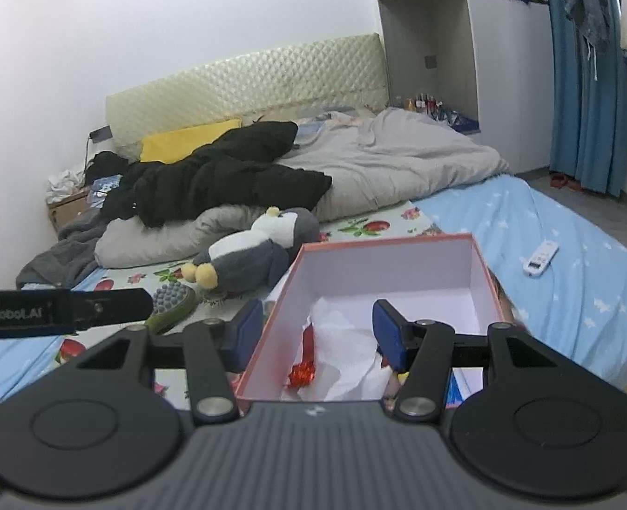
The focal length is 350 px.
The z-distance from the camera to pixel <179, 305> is sixty-seven centimetres.
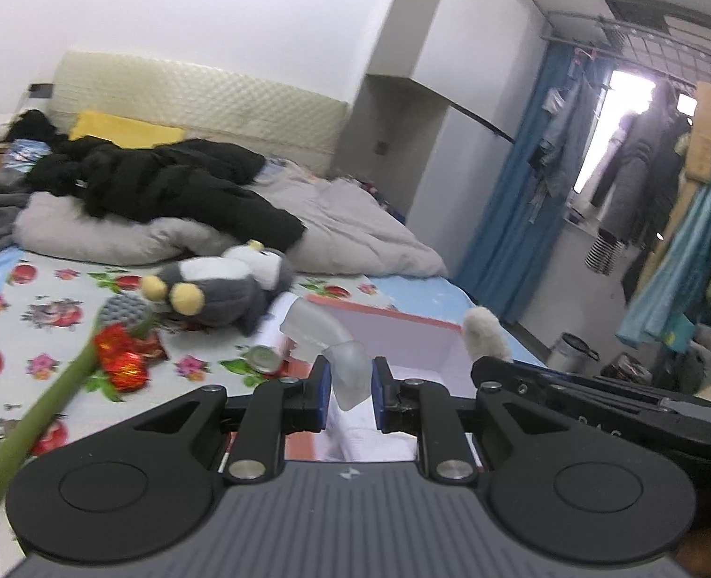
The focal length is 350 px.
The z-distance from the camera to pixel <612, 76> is one hundred fifty-three centimetres.
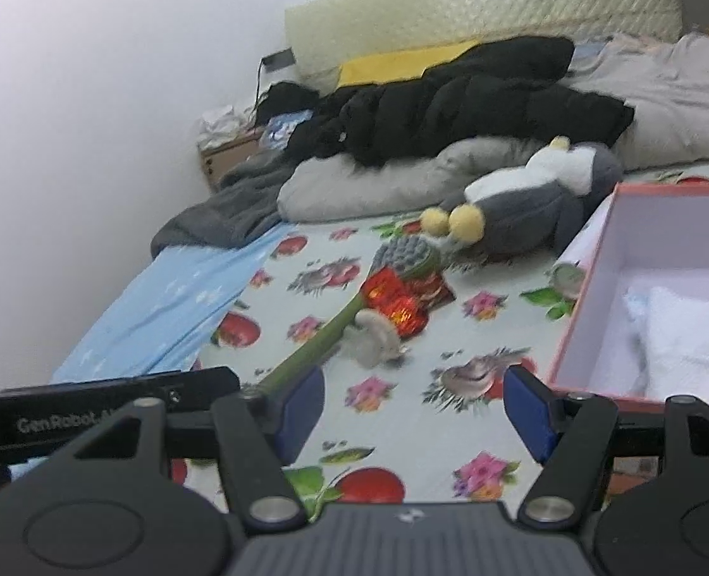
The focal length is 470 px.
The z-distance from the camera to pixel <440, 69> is one hundred four centimetres.
